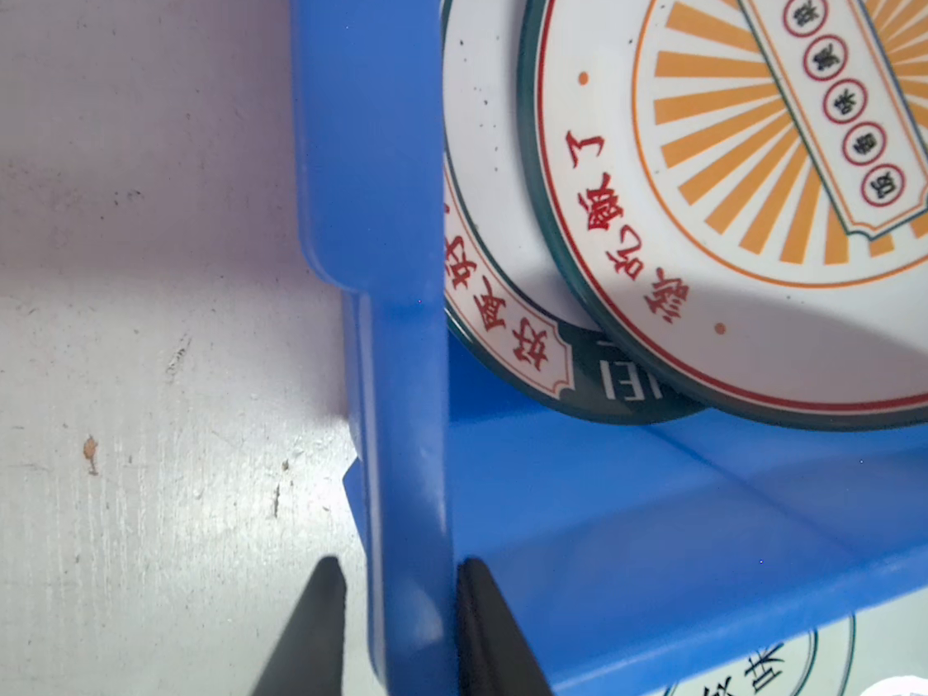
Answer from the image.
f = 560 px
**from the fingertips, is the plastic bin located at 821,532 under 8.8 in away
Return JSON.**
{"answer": true}

